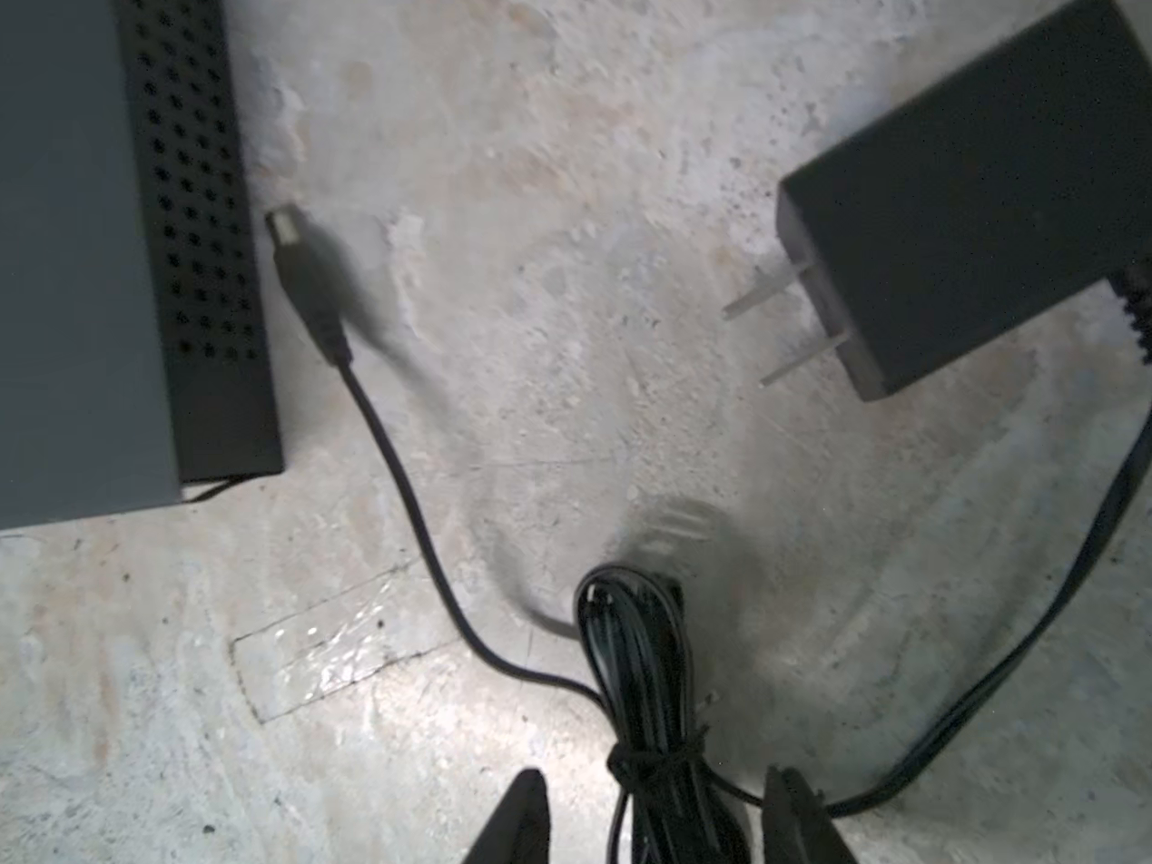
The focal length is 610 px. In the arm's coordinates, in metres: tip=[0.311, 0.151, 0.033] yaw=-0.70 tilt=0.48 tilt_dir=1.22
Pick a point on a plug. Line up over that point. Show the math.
Plug: at (1025, 182)
Going straight down, the gripper lands at: (658, 764)
Gap right in the image: about 0.055 m
Gap up in the image: about 0.087 m
Image right, in the arm's axes = (cos(yaw), sin(yaw)) = (cos(-0.70), sin(-0.70)) = (0.765, -0.644)
Image up, in the arm's axes = (-sin(yaw), cos(yaw)) = (0.644, 0.765)
Move = gap right * image right + gap up * image up = 0.055 * (0.765, -0.644) + 0.087 * (0.644, 0.765) = (0.098, 0.031) m
New position = tip + move = (0.311, 0.151) + (0.098, 0.031) = (0.409, 0.182) m
Length of the move = sqrt(0.098^2 + 0.031^2) = 0.103 m
Lined up before moving (within 0.02 m)? 0.103 >= 0.02, so no
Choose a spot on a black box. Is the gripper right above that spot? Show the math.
Black box: at (14, 330)
Going straight down, the gripper lands at: (658, 764)
Gap right in the image: about -0.119 m
Gap up in the image: about 0.072 m
Image right, in the arm's axes = (cos(yaw), sin(yaw)) = (cos(-0.70), sin(-0.70)) = (0.765, -0.644)
Image up, in the arm's axes = (-sin(yaw), cos(yaw)) = (0.644, 0.765)
Move = gap right * image right + gap up * image up = -0.119 * (0.765, -0.644) + 0.072 * (0.644, 0.765) = (-0.045, 0.132) m
New position = tip + move = (0.311, 0.151) + (-0.045, 0.132) = (0.266, 0.283) m
Length of the move = sqrt((-0.045)^2 + 0.132^2) = 0.139 m
Lined up (within 0.02 m)? 0.139 >= 0.02, so no
